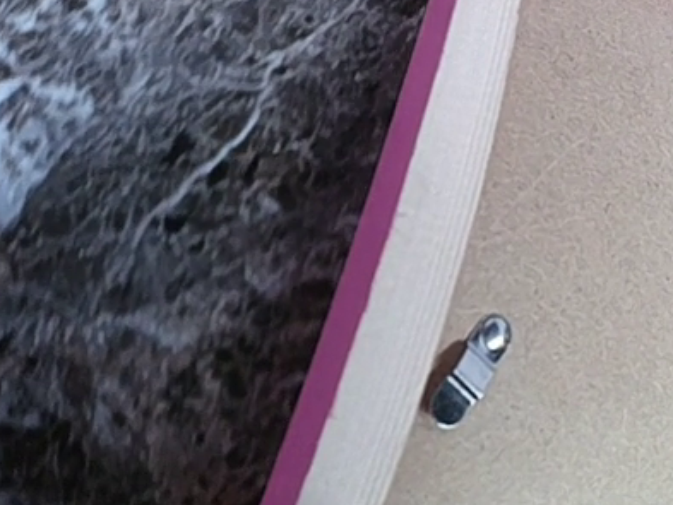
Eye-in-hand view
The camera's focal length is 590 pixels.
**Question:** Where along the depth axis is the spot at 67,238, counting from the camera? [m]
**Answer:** 0.097

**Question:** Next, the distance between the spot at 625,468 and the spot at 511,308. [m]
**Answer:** 0.049

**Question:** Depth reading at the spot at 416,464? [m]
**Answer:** 0.101

